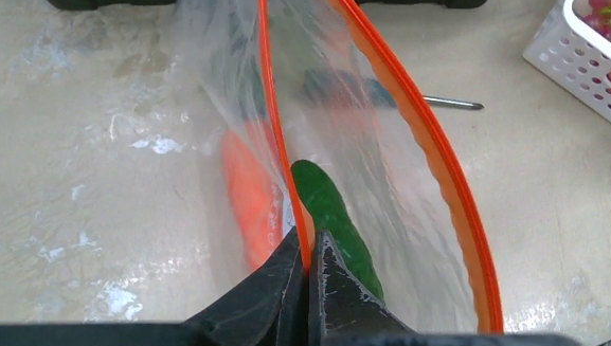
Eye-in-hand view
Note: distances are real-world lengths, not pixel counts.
### What distance is there between the spot at pixel (83, 68) and the spot at pixel (485, 77)?
The 3D distance between the spot at pixel (83, 68) and the spot at pixel (485, 77) comes to 13.6 inches.

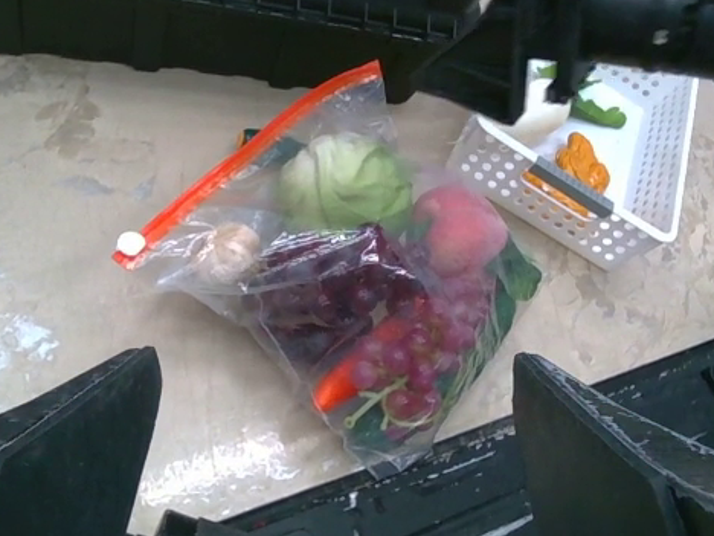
### What distance is there between the spot at pixel (383, 509) and the spot at pixel (14, 274)?
The 3D distance between the spot at pixel (383, 509) and the spot at pixel (14, 274) comes to 11.7 inches.

